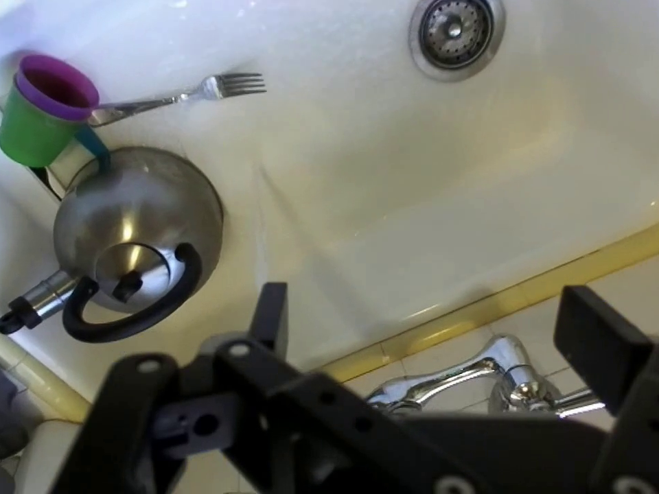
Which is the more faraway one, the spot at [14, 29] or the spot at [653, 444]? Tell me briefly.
the spot at [14, 29]

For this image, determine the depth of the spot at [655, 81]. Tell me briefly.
About 0.487 m from the camera.

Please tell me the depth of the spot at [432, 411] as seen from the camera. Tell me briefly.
Depth: 0.516 m.

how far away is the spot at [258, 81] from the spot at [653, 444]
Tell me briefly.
~0.560 m

